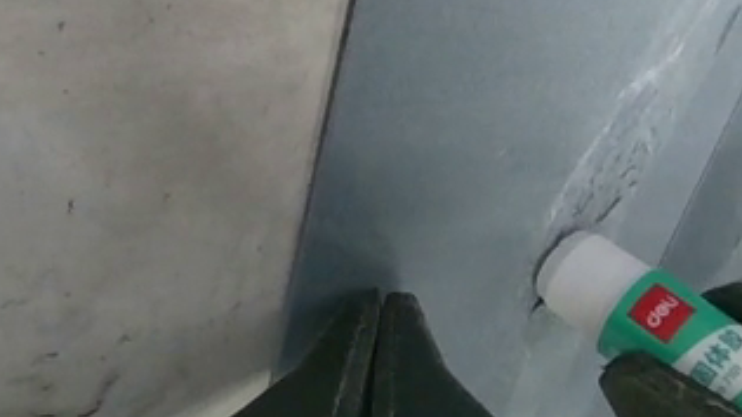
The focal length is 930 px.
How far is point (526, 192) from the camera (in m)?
0.162
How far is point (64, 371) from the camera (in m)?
0.117
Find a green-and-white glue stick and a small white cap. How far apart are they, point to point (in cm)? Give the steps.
Green-and-white glue stick: pixel (627, 302), depth: about 16.6 cm
Small white cap: pixel (585, 276), depth: about 17.3 cm
Difference in the image plane: about 0.8 cm
Depth difference = 17.3 - 16.6 = 0.7 cm
Total distance = sqrt(difference in the image plane^2 + depth difference^2) = sqrt(0.8^2 + 0.7^2) = 1.1 cm
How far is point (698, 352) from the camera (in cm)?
15.7
